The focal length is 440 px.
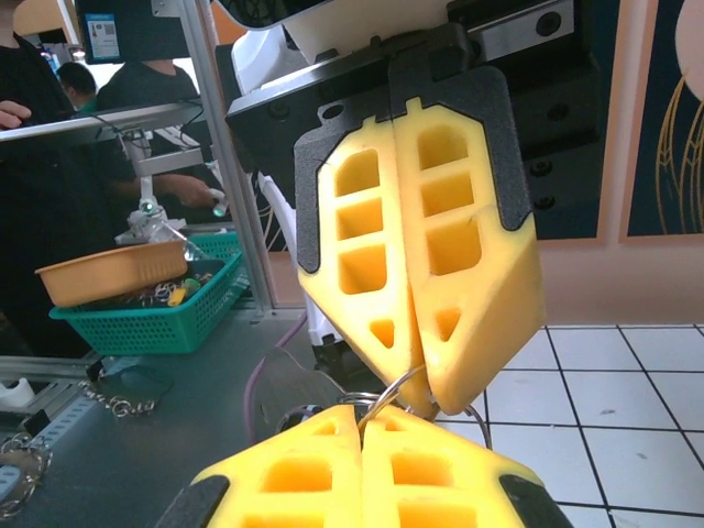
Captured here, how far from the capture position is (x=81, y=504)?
48.6 cm

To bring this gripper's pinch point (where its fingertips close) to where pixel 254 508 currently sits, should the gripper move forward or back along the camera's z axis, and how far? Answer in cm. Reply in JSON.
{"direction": "back", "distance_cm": 3.5}

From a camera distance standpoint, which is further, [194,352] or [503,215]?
[194,352]

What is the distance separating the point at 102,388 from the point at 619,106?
870 millimetres

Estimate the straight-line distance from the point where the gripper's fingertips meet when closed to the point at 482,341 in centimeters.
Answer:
3.2

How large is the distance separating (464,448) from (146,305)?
0.72 meters

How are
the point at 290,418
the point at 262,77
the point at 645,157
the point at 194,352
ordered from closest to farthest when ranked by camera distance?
the point at 262,77, the point at 290,418, the point at 645,157, the point at 194,352

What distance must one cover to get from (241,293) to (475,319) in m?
0.85

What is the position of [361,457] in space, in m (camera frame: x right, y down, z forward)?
(0.002, 0.030, 0.069)

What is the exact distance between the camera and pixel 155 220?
105.0 centimetres

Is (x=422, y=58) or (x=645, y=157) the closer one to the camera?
(x=422, y=58)

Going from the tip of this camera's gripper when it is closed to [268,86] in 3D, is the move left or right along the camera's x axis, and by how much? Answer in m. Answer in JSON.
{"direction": "left", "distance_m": 0.027}

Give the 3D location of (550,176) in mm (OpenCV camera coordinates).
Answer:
(62, -29, 135)

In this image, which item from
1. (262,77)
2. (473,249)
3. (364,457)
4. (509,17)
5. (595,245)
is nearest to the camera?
(364,457)

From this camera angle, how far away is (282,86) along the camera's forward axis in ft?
0.41

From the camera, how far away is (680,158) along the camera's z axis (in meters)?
0.61

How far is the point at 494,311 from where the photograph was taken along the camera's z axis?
0.271ft

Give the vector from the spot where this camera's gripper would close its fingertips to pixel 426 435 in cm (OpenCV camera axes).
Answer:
(1.1, -0.6, -1.8)

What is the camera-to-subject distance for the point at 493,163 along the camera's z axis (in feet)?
0.29

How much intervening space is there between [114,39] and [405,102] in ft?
2.68

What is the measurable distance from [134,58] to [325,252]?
2.775ft

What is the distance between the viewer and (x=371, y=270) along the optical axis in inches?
3.86

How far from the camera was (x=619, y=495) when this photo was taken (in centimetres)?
41.0

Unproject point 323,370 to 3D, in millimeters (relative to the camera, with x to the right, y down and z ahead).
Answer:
(-28, 103, 441)

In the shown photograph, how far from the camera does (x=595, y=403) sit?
51.7 centimetres

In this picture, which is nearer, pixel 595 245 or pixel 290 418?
pixel 290 418
